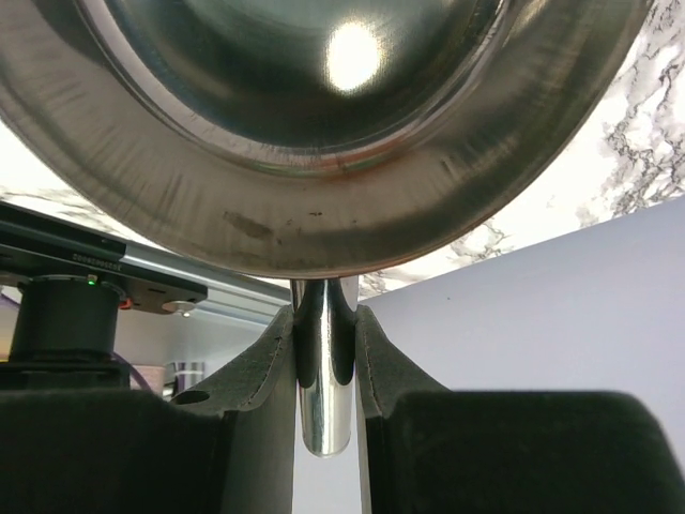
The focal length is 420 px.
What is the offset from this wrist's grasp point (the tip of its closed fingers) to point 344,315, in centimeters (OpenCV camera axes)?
(0.6, -0.6, -4.3)

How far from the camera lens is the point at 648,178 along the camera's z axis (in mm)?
277

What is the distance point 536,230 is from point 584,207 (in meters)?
0.04

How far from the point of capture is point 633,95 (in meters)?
0.20

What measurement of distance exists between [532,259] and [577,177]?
0.15 m

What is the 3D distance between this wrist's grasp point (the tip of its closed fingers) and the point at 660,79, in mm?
191

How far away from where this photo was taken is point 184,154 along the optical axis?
9.5cm

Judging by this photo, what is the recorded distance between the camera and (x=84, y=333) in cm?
28.5

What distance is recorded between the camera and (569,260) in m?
0.38

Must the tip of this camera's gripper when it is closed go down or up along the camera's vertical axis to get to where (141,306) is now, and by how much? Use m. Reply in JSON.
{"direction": "down", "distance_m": 0.025}

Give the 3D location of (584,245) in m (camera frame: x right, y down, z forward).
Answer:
(0.218, -0.012, 0.380)

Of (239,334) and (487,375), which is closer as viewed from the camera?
(487,375)

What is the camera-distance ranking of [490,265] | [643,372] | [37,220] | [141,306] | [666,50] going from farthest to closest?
[490,265] → [141,306] → [643,372] → [37,220] → [666,50]

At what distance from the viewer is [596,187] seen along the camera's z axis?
28.2 centimetres

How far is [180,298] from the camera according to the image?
1.245 feet

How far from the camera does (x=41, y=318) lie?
27.9cm

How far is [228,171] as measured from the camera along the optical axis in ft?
0.33

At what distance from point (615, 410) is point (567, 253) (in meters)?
0.40

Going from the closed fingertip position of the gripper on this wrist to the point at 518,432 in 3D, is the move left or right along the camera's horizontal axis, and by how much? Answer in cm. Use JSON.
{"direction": "right", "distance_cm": 2.0}

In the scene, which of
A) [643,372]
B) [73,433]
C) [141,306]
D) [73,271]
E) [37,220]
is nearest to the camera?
[73,433]

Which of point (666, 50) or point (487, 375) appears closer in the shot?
point (666, 50)

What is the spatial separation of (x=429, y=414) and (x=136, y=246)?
0.32 m

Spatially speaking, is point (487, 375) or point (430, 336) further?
point (430, 336)

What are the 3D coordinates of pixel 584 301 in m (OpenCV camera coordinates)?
(0.213, 0.038, 0.371)

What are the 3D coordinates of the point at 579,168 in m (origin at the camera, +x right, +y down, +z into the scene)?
(0.145, -0.056, 0.258)

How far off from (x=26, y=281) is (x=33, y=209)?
0.09m

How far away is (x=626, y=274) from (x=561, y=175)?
155 mm
